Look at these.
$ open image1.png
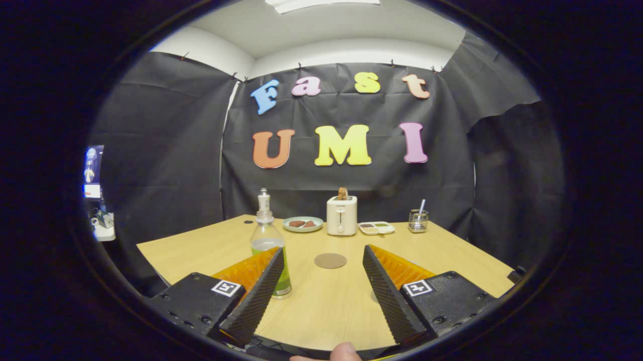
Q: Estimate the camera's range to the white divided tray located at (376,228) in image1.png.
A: 0.670 metres.
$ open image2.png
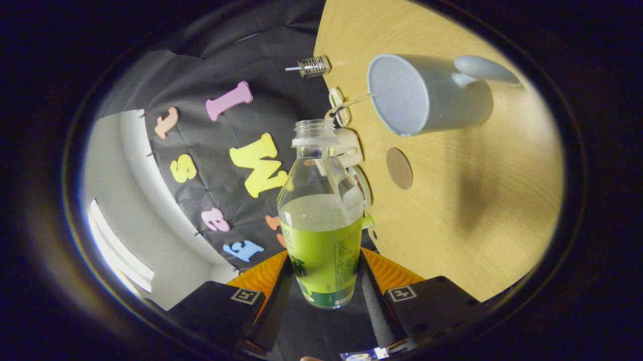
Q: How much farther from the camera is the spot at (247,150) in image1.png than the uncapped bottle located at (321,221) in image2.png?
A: 0.953 metres.
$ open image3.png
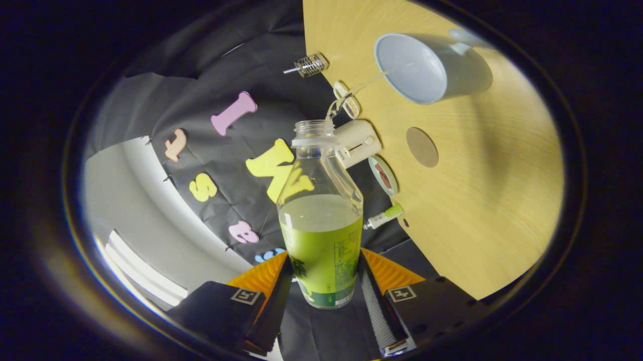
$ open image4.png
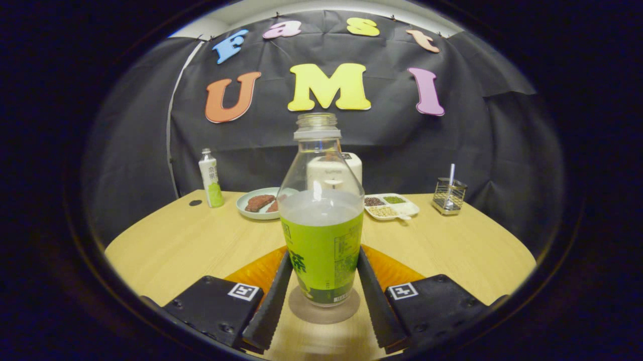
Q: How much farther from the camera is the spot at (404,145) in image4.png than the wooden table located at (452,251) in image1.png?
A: 0.225 metres.
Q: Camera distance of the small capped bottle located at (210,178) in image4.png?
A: 0.417 metres.
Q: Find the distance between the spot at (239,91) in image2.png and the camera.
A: 0.613 metres.
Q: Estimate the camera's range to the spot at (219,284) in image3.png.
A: 0.061 metres.
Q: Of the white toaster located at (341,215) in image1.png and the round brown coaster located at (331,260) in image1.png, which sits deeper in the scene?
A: The white toaster.
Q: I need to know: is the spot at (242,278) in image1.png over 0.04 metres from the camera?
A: Yes.
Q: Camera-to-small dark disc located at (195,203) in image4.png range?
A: 0.471 metres.
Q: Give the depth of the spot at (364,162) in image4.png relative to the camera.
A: 0.615 metres.
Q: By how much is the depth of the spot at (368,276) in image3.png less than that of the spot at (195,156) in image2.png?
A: 0.683 metres.
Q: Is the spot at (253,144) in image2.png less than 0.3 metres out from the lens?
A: No.
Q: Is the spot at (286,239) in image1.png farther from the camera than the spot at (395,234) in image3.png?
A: No.
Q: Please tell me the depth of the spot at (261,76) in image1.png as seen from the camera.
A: 1.062 metres.
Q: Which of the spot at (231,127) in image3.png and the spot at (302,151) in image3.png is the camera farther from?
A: The spot at (231,127) in image3.png.
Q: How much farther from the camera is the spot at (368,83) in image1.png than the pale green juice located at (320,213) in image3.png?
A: 0.846 metres.
